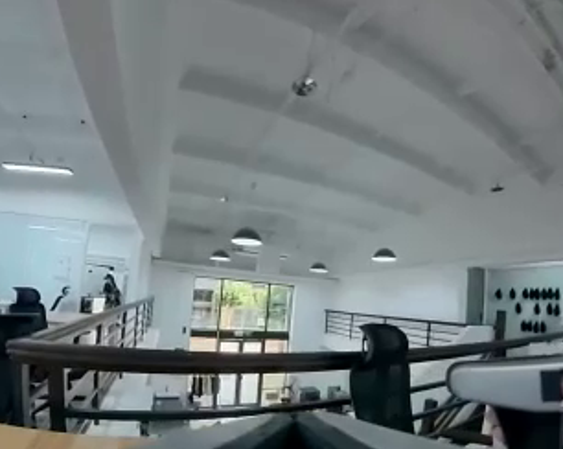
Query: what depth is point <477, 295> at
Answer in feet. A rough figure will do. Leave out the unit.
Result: 17
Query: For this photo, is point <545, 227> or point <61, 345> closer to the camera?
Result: point <61, 345>
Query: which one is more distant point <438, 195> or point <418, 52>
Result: point <438, 195>
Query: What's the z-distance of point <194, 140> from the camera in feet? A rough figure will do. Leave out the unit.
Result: 14
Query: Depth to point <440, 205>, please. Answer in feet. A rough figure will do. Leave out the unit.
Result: 19
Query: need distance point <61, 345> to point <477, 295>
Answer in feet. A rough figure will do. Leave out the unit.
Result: 23
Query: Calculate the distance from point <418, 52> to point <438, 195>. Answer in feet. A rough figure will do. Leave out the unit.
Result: 12
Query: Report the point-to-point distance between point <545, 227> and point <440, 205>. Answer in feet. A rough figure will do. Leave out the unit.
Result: 7
